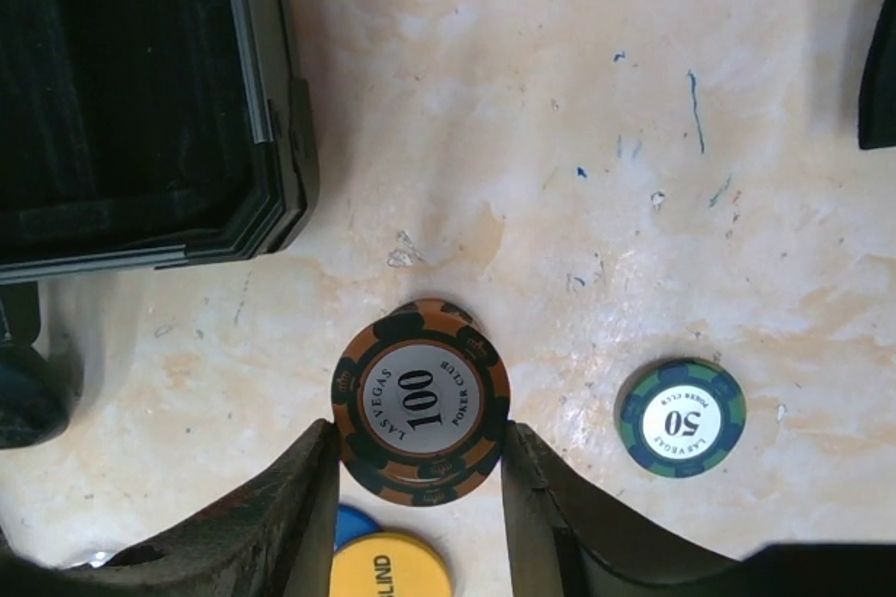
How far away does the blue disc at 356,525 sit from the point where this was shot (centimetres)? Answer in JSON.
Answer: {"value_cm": 22.5}
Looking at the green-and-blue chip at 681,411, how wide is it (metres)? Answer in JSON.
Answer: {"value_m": 0.041}
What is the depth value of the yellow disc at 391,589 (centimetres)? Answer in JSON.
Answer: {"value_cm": 22.6}
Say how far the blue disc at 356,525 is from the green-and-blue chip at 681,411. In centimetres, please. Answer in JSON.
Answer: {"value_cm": 12.0}
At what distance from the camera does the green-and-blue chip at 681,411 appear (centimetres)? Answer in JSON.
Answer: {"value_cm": 20.8}
